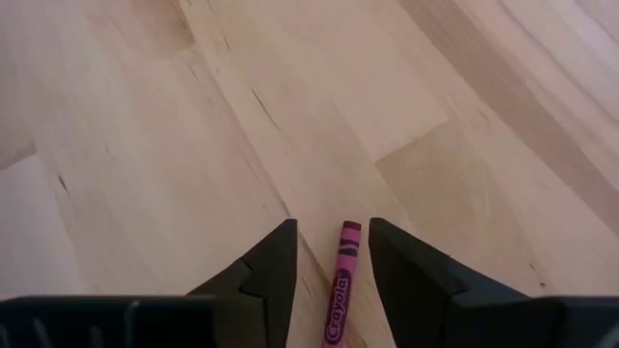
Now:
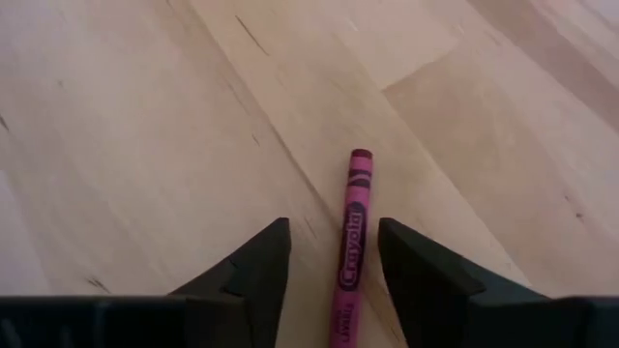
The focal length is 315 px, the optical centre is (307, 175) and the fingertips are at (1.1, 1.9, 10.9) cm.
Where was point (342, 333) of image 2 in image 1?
out of view
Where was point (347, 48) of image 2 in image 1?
[347, 123]
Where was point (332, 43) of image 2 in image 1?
[333, 116]
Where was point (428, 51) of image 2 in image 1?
[419, 126]
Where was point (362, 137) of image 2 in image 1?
[354, 206]
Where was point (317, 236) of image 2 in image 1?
[311, 291]
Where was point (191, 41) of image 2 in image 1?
[215, 114]
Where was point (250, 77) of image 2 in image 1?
[263, 149]
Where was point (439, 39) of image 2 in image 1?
[429, 112]
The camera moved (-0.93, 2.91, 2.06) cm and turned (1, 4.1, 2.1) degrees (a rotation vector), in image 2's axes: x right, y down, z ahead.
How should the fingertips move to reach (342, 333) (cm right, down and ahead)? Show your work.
Same point in image 1: out of view, so can't triangulate
Estimated depth ≈ 9.4 cm
Right of the camera = (x − centre x) × depth ÷ focal length = (342 − 307) × 9.4 ÷ 315 = 1.0 cm
Down from the camera = (y − centre y) × depth ÷ focal length = (333 − 175) × 9.4 ÷ 315 = 4.7 cm
Offset = (right, down, depth) − fingertips = (1.0, 4.7, 9.4) − (1.1, 1.9, 10.9) = (-0.1, 2.8, -1.5) cm
Between the fingers? no
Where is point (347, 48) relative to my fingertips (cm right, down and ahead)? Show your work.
Same point in image 1: (347, 123)
Lens distortion: small
Without the rotation = (347, 123) rotated by (-1, -4.1, -2.1) degrees = (322, 128)
Shift in y = 128 − 48 = 80 px
Pixels from centre = 128 − 175 = -47 px
Depth = (focal length × move down − pixels from centre × move ahead) ÷ shift = (315 × 2.91 − (-47) × 2.06) ÷ 80 = (916.65 − (-96.82)) ÷ 80 = 1013.47 ÷ 80 = 12.7 cm
Right of the camera = (x − centre x) × depth ÷ focal length = (347 − 307) × 12.7 ÷ 315 = 1.6 cm
Down from the camera = (y − centre y) × depth ÷ focal length = (48 − 175) × 12.7 ÷ 315 = -5.1 cm
Offset = (right, down, depth) − fingertips = (1.6, -5.1, 12.7) − (1.1, 1.9, 10.9) = (0.5, -7.0, 1.8) cm
Between the fingers? no
